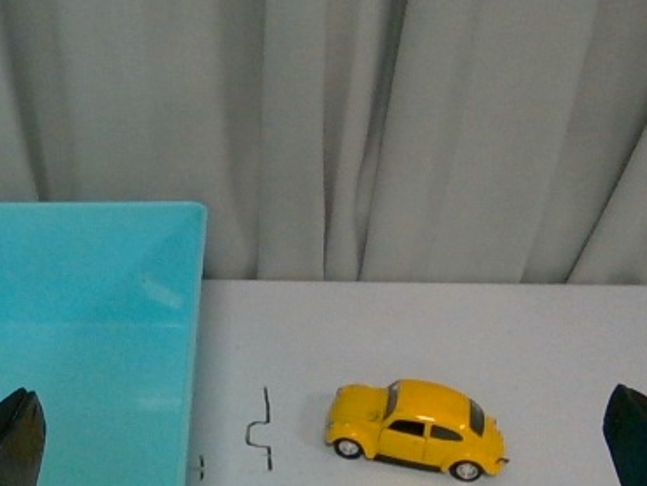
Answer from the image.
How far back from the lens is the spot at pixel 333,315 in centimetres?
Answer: 54.5 centimeters
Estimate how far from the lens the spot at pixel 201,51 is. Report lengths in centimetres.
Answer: 46.7 centimeters
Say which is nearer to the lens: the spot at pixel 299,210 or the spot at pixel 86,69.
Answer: the spot at pixel 86,69
